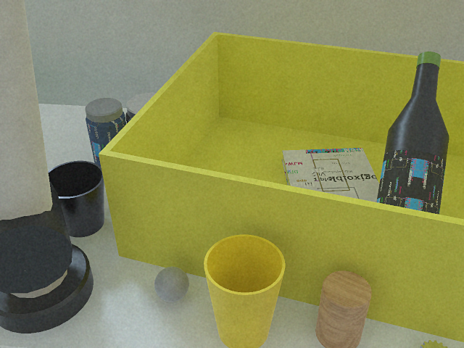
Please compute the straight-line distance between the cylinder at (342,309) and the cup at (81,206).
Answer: about 36.5 centimetres
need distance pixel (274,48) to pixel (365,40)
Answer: about 26.2 centimetres
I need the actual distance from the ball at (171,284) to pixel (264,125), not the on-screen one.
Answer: about 44.0 centimetres
